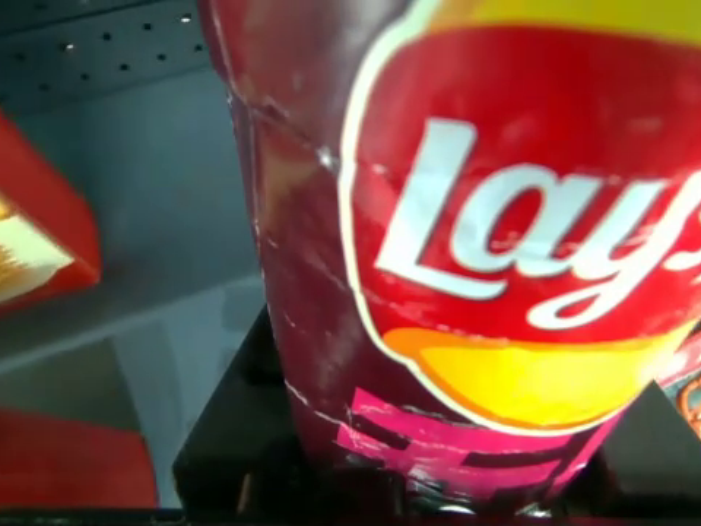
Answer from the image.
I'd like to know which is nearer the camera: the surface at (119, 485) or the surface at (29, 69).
the surface at (119, 485)

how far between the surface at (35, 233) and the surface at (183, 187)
8.4 cm or so.

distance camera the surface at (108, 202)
Maybe 27.5 cm.

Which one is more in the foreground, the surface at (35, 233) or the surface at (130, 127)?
Going with the surface at (35, 233).

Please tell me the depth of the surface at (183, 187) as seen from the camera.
Maybe 28.1 cm.

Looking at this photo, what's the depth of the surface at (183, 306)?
25.1 cm, roughly.

